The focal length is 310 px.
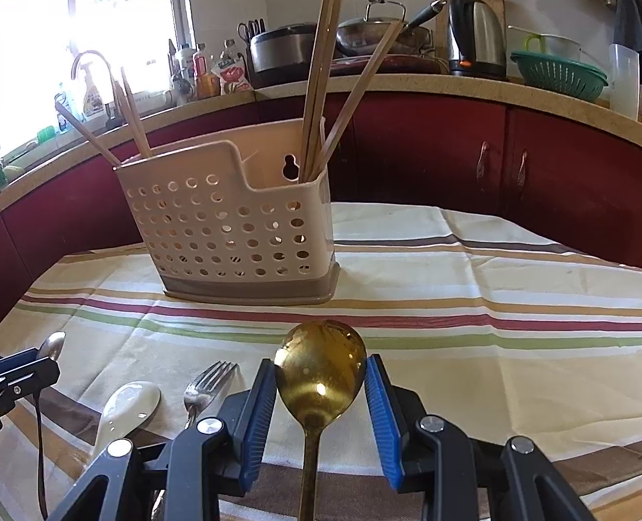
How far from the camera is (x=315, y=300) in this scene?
10.46 inches

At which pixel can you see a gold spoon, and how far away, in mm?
(321, 363), 114 mm

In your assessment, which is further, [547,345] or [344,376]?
[547,345]

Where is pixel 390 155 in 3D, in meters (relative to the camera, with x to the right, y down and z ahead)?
(0.158, -0.241, 0.662)

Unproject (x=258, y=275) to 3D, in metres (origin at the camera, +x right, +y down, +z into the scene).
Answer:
(-0.054, 0.013, 0.261)

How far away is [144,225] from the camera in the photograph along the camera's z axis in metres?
0.257

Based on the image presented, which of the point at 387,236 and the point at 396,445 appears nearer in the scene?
the point at 396,445

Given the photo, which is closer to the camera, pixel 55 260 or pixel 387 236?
pixel 387 236

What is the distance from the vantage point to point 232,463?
63 millimetres

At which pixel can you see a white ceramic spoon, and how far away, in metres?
(127,410), 0.164 metres

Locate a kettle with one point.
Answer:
(474, 36)

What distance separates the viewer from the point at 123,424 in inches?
6.15

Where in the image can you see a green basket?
[559,73]

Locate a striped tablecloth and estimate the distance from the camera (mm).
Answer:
(505, 299), 241 mm

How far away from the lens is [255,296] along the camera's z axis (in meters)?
0.273

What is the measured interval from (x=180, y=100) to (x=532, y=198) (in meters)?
1.286

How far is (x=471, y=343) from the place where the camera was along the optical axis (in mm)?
205

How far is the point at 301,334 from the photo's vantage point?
0.124 meters

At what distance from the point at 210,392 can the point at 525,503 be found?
0.192 meters

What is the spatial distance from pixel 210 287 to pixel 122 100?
8.66 inches

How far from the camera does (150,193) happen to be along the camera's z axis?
0.231 meters

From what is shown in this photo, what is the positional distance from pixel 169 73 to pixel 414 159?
44.76 inches
